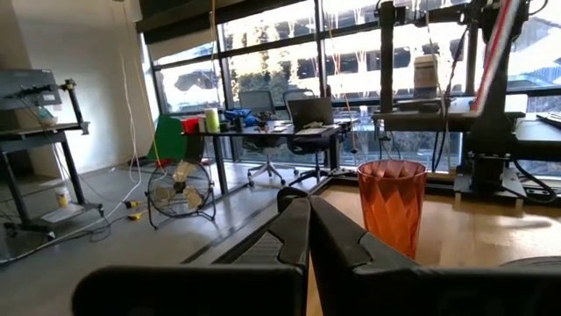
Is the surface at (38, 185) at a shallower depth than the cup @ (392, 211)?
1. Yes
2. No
2

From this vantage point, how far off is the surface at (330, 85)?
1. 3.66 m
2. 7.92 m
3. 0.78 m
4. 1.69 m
1

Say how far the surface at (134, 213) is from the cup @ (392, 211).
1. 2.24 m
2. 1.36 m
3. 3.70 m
3

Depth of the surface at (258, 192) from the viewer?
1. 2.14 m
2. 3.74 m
2

